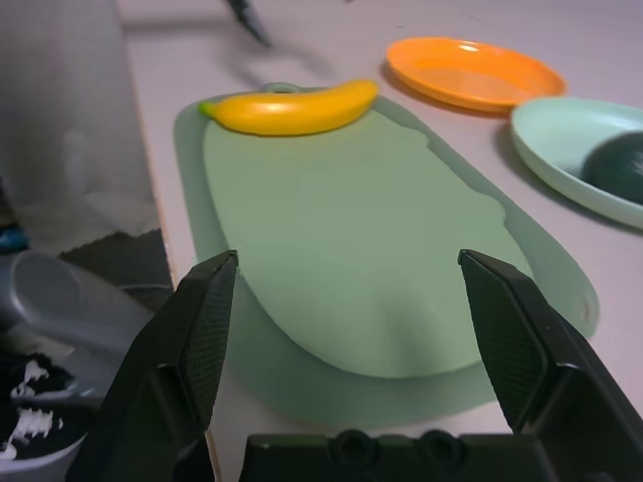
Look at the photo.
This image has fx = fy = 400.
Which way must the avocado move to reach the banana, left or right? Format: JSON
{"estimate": "left"}
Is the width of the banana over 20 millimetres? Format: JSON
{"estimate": true}
